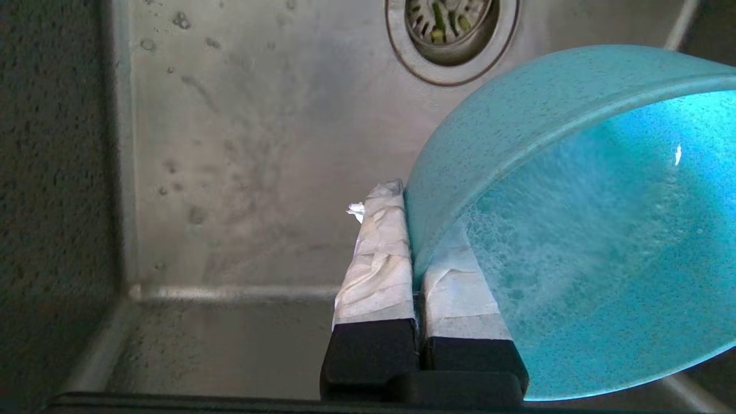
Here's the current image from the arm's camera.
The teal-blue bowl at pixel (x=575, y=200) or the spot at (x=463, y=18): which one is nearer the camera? teal-blue bowl at pixel (x=575, y=200)
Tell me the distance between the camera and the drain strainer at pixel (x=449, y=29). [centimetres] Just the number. 30.8
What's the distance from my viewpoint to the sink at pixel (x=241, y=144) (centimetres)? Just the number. 29.8
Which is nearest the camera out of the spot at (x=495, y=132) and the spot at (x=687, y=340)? spot at (x=495, y=132)
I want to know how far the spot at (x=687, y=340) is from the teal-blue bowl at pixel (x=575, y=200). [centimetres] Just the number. 7.3
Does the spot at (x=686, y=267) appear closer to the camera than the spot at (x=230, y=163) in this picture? yep
